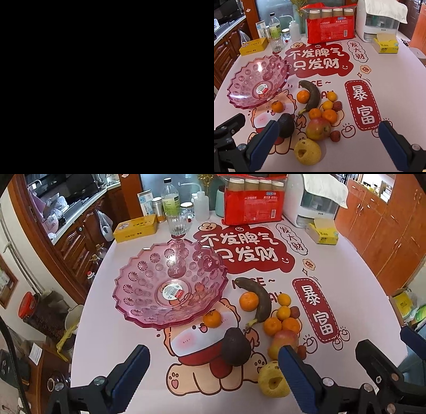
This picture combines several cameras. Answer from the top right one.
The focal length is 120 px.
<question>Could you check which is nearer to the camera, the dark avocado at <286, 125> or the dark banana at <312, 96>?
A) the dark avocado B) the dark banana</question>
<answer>A) the dark avocado</answer>
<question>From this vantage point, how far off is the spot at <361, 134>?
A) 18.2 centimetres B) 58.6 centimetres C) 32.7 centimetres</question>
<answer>C) 32.7 centimetres</answer>
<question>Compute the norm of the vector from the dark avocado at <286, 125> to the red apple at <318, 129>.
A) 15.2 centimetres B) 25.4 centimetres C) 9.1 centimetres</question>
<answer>C) 9.1 centimetres</answer>
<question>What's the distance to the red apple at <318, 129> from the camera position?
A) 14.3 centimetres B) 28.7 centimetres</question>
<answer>B) 28.7 centimetres</answer>
